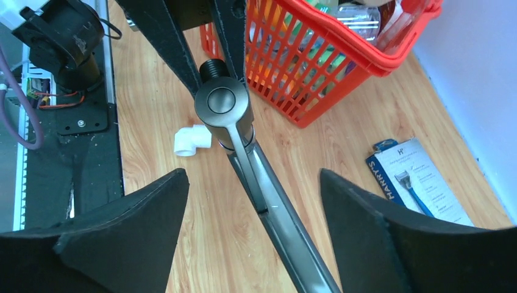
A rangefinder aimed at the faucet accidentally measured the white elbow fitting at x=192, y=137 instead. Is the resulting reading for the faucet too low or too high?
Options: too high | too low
too high
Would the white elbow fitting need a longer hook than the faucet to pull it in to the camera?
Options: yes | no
yes
